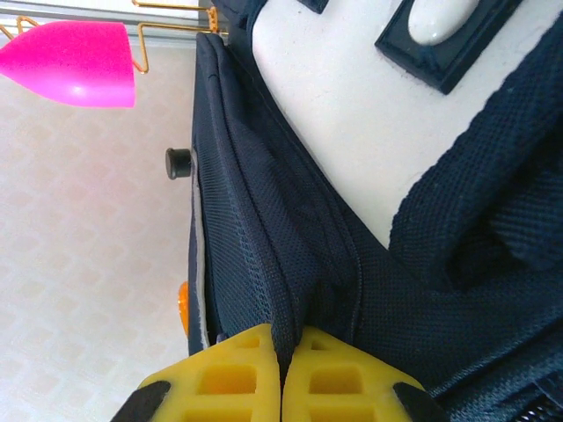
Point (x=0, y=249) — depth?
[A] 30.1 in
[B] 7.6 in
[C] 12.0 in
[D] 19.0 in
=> D
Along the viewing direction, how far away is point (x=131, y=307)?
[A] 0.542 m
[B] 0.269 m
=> A
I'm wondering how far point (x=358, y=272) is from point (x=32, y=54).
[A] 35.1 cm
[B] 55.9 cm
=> A
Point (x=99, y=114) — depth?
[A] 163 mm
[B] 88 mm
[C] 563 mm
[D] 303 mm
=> C
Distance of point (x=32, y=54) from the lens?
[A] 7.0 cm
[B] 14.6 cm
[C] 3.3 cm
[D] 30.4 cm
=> D
